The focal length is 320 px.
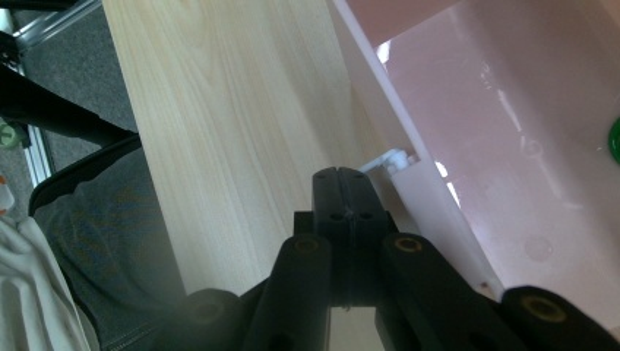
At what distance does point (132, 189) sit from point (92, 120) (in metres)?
0.189

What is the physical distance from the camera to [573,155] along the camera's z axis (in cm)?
18.0

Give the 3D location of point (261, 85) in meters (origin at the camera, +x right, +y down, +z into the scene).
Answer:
(-0.035, -0.064, 0.229)

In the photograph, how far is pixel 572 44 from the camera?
184 millimetres

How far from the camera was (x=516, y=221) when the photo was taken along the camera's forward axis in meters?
0.184

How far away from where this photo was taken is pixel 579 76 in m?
0.182

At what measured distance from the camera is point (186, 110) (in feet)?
0.791

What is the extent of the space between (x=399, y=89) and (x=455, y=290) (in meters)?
0.167

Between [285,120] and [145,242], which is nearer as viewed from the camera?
[285,120]

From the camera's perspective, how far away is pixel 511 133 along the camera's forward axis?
18.8 cm

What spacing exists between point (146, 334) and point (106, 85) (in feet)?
3.247

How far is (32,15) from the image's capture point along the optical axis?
1.092 meters

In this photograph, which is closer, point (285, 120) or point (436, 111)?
point (436, 111)

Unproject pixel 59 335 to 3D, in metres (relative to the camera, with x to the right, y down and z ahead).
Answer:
(-0.232, 0.149, 0.293)

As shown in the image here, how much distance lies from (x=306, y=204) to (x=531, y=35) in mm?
172

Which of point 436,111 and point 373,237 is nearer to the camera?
point 373,237

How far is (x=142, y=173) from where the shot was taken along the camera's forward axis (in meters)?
0.328

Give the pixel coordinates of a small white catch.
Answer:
(392, 158)
